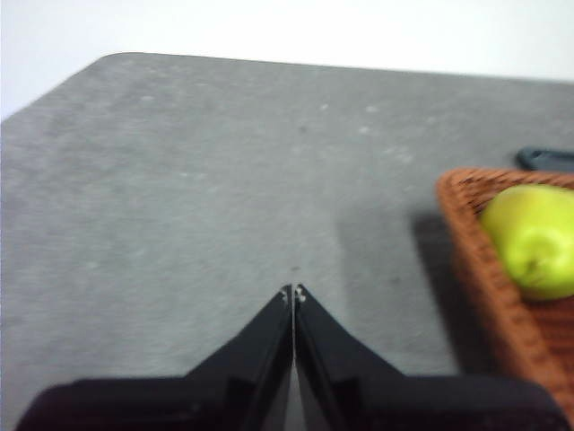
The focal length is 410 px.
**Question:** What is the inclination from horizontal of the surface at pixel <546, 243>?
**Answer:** 53°

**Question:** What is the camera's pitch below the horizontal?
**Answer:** 36°

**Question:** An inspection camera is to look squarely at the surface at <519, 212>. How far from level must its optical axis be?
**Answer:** 45°

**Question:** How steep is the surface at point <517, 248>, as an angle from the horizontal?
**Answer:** 68°

